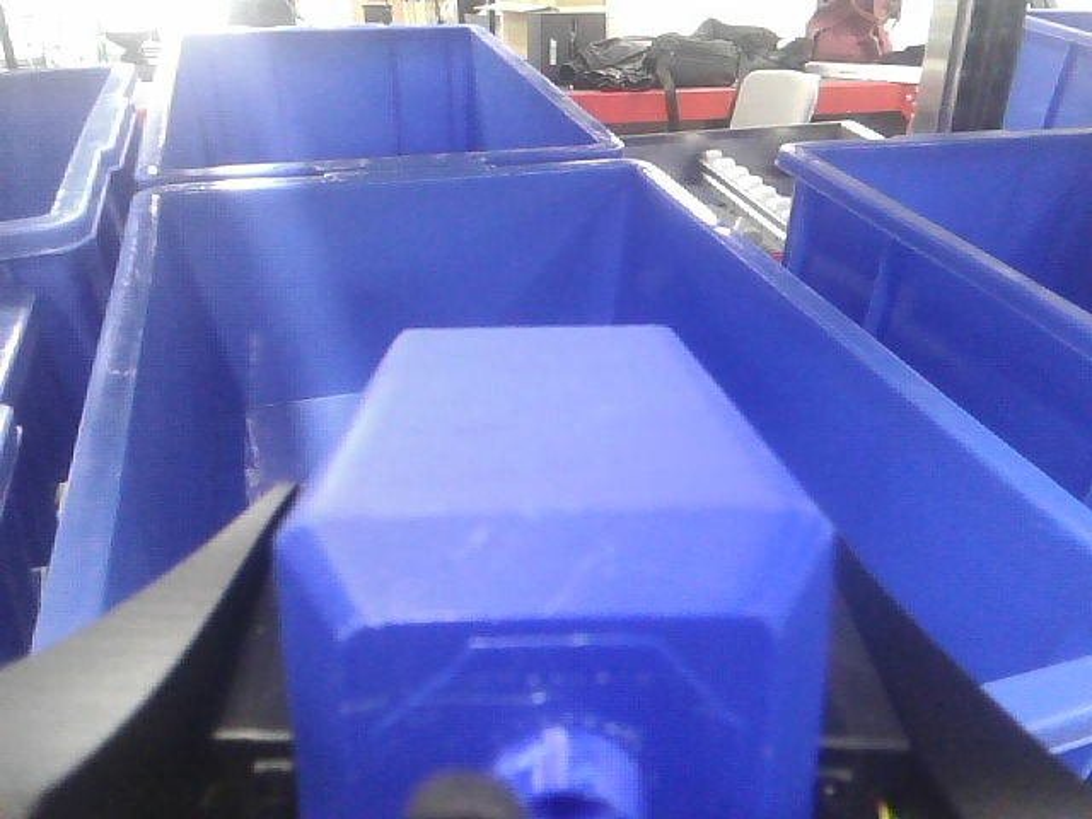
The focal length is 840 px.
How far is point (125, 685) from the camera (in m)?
0.07
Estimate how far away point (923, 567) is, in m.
0.35
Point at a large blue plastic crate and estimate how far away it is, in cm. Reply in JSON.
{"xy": [275, 101], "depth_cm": 93.9}
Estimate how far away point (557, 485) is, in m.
0.08
